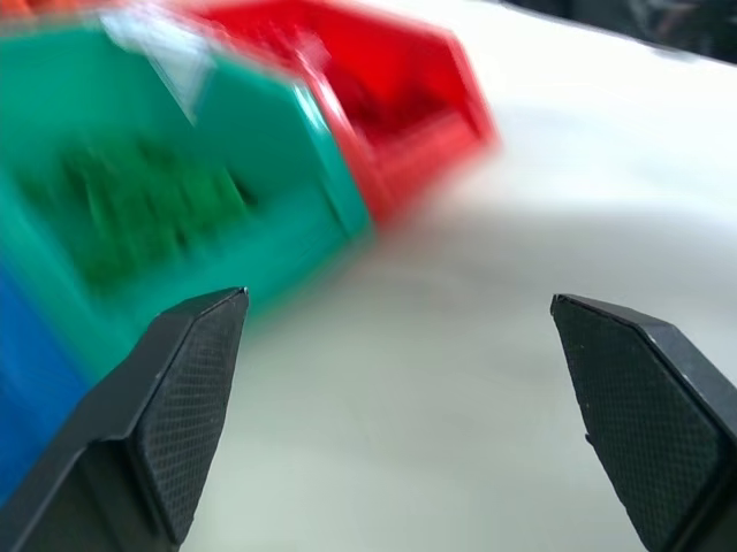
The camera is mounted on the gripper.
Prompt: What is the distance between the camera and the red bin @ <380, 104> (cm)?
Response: 29.8 cm

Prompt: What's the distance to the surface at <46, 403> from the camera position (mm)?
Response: 116 mm

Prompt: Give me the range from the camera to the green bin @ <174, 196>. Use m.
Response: 0.219 m

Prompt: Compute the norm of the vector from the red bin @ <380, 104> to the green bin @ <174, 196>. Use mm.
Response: 149 mm

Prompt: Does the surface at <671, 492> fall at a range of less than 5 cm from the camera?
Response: nope

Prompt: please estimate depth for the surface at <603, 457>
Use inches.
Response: 3.1 in

